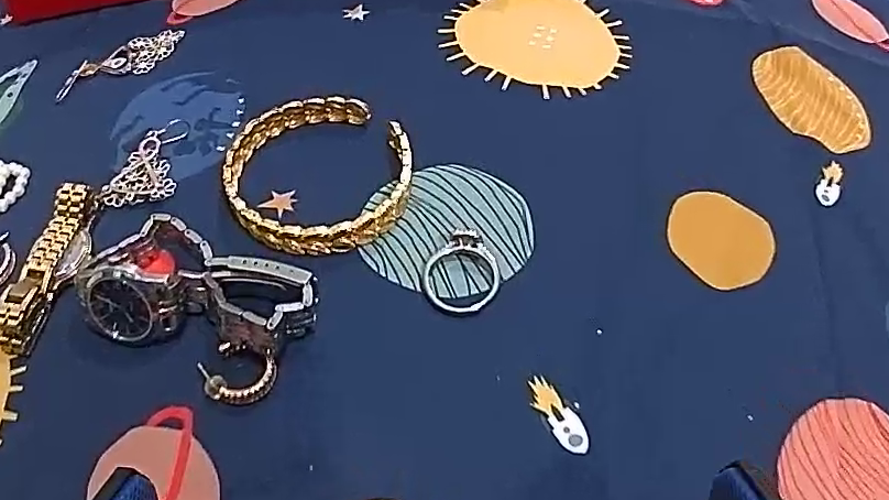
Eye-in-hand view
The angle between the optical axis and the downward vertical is 37 degrees.
